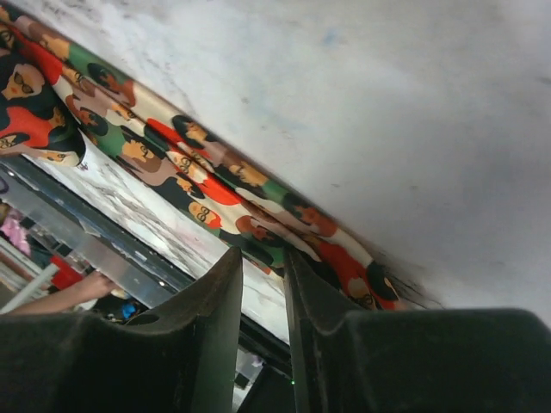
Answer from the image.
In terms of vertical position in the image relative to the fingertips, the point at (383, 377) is further down.
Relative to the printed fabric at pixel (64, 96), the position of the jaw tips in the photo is lower.
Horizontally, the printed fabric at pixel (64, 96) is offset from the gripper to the left.
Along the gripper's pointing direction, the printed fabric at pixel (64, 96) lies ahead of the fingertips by 4.9 centimeters.
